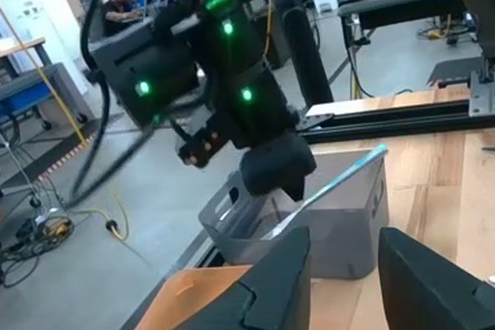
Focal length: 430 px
Can you tell me the distance from the gripper's fingers to the grey plastic bin at pixel 345,219 (cm)? Roughly is fine.
approx. 31 cm
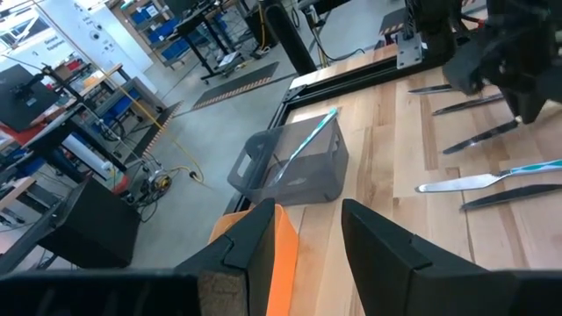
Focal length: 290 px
Can you tell me the distance from the gripper's fingers to the green-handled knife at pixel 472,183 (cm)? Roughly is fine.
approx. 34 cm
